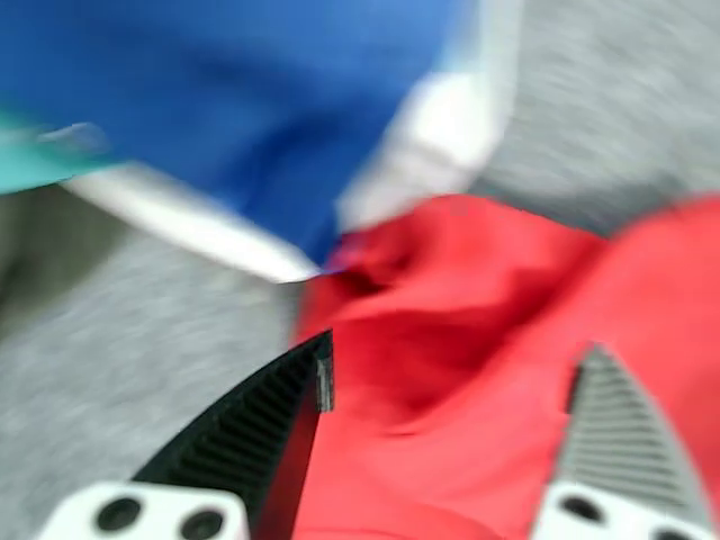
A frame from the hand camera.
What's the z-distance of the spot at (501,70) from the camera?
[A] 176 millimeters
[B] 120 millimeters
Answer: [A] 176 millimeters
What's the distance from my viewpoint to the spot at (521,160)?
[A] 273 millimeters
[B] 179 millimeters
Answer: [B] 179 millimeters
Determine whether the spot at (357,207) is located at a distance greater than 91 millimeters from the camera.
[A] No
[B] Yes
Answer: [B] Yes
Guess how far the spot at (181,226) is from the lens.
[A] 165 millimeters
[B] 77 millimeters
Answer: [A] 165 millimeters
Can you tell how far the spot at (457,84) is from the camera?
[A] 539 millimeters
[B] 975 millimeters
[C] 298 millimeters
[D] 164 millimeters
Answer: [D] 164 millimeters
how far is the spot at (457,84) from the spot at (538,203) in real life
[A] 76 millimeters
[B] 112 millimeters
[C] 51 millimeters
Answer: [C] 51 millimeters
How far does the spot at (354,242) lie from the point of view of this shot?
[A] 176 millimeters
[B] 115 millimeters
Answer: [A] 176 millimeters
